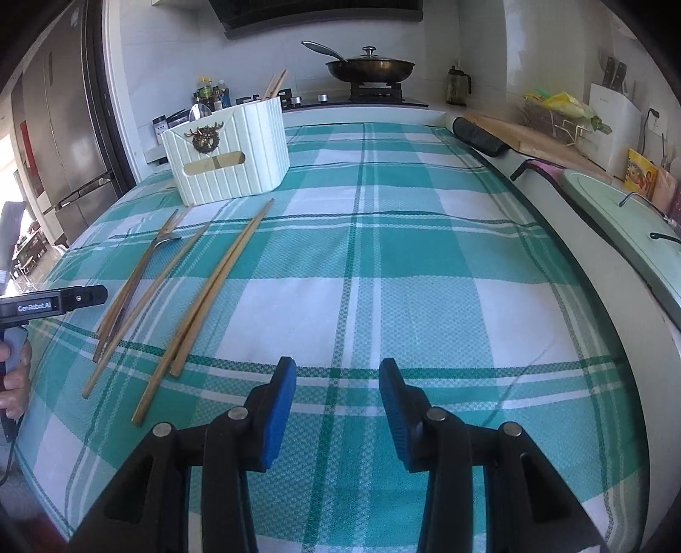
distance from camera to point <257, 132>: 0.261 meters
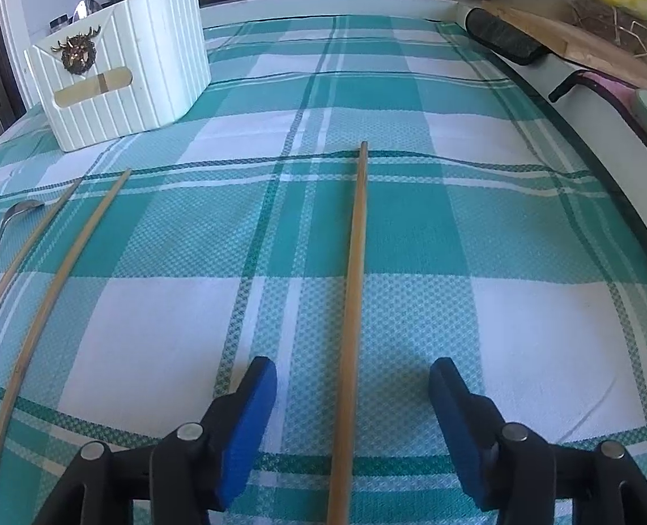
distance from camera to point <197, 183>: 0.203 meters
